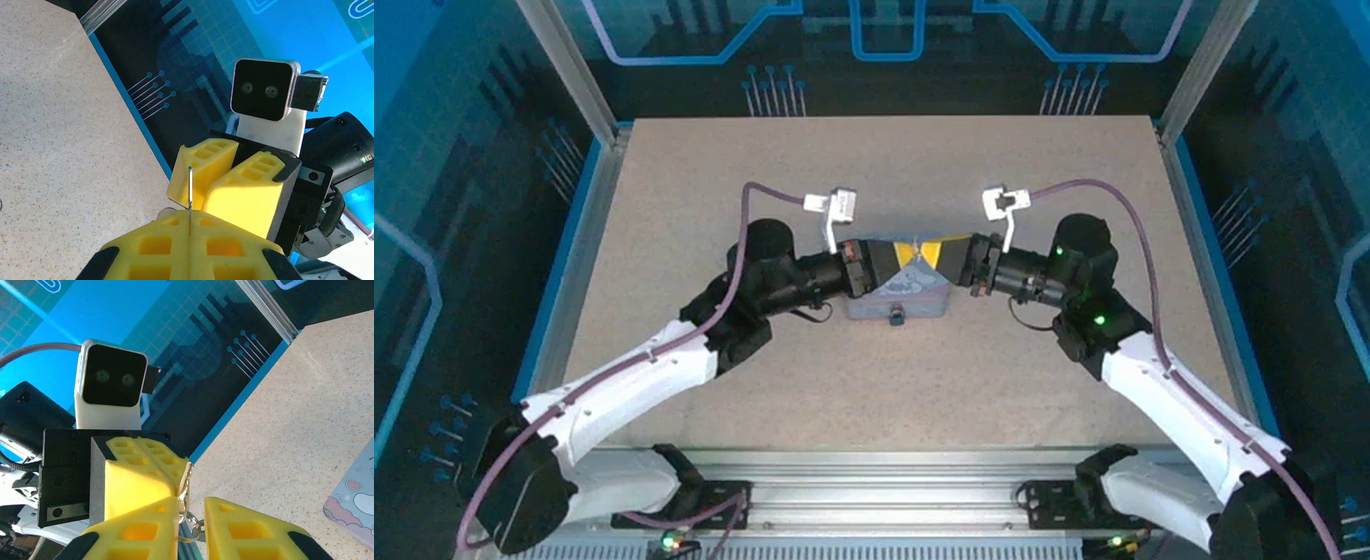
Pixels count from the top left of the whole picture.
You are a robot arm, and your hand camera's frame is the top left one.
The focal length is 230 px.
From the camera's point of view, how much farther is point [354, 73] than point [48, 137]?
145 millimeters
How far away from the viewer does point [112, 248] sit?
62 millimeters
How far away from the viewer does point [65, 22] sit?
633 millimeters
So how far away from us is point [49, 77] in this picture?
482 millimeters
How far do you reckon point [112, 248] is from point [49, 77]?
527 millimeters
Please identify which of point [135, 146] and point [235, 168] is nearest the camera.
point [235, 168]
